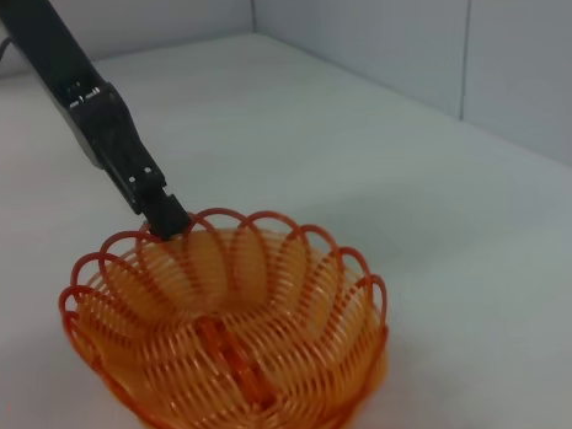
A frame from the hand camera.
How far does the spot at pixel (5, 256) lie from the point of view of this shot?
That's 508 mm.
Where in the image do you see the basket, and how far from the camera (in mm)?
(228, 343), 382 mm
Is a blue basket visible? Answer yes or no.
no
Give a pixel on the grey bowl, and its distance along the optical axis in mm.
I don't see any grey bowl in this image.
